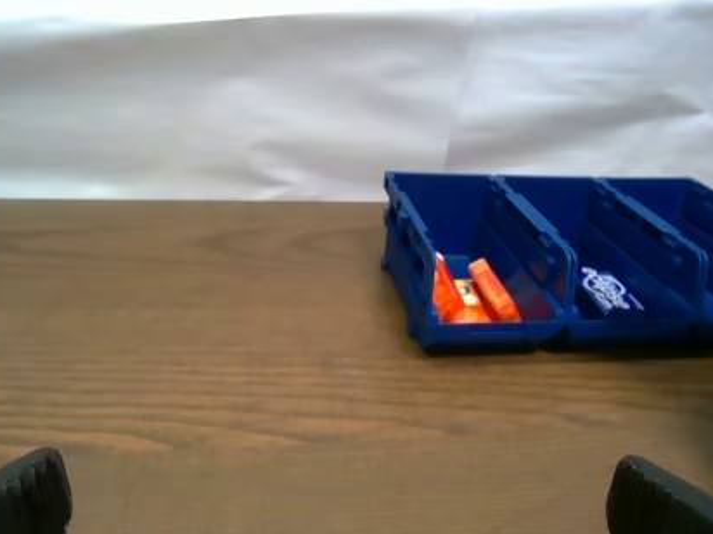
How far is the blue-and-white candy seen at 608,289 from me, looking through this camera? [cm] 45.2 cm from the camera.
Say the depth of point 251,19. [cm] Its depth is about 52.8 cm.
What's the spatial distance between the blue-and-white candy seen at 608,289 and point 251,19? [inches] Approximately 15.6 in.
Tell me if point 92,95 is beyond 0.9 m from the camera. No.
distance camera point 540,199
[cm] 52.7 cm.
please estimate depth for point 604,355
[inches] Close to 16.8 in.
